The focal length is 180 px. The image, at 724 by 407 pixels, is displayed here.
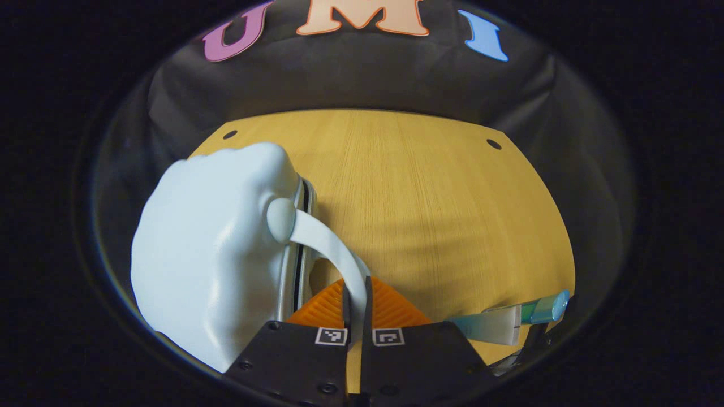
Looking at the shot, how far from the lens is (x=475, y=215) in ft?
0.87

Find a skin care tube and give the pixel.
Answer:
[503, 325]

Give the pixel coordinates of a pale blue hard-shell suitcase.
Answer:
(209, 254)

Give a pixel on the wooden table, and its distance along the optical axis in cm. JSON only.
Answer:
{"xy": [423, 198], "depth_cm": 28.1}

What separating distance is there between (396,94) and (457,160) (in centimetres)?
27.8

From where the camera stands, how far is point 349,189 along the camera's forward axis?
0.29m

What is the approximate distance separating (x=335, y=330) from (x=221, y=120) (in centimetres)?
78.0

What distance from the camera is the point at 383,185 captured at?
0.963 ft

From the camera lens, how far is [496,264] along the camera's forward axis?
214 millimetres

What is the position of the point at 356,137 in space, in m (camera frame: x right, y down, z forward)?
(-0.011, -0.174, 0.369)

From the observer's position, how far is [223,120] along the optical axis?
0.45 m

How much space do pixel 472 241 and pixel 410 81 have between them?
465 mm

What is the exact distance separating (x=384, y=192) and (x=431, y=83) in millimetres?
399

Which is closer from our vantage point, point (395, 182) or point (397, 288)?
point (397, 288)

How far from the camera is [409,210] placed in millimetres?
268

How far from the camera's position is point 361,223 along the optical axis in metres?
0.25

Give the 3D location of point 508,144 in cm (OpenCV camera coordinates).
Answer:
(48.4, -23.7, 41.5)

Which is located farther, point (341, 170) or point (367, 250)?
point (341, 170)

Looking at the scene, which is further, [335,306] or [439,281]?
[439,281]

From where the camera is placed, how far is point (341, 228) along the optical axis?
0.25m
